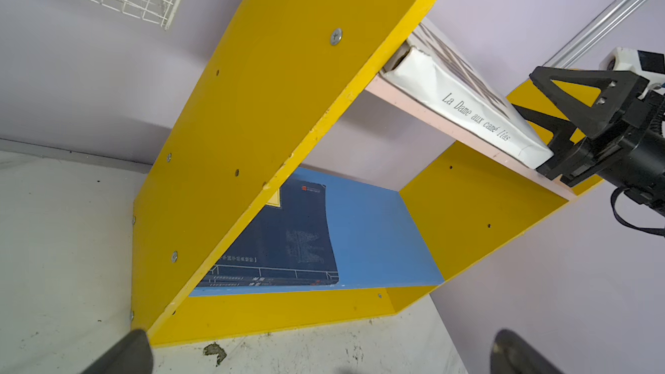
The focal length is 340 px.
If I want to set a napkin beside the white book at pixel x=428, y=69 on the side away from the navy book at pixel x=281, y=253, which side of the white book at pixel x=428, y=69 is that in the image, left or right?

right

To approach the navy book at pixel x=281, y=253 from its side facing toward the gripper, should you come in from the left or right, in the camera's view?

right

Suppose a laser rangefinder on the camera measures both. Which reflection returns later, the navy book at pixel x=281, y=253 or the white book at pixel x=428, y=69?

the navy book

